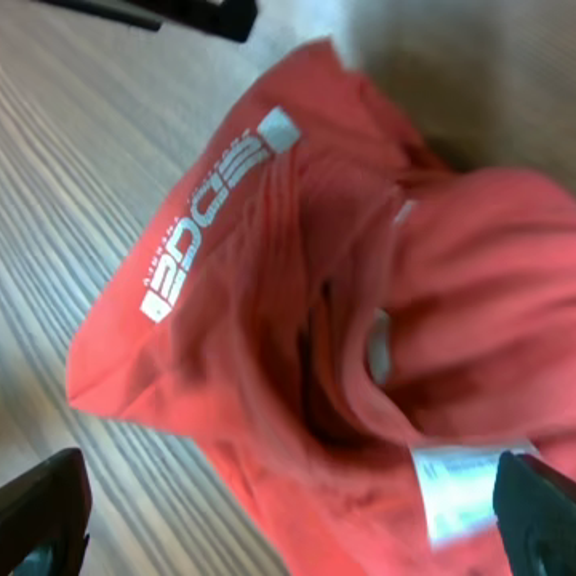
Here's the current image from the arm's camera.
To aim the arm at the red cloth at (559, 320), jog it 0.07 m right and 0.00 m up.
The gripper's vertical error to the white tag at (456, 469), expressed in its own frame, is 0.04 m down.
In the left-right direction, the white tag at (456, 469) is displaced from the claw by 0.04 m right.
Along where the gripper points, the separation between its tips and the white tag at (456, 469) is 0.04 m.
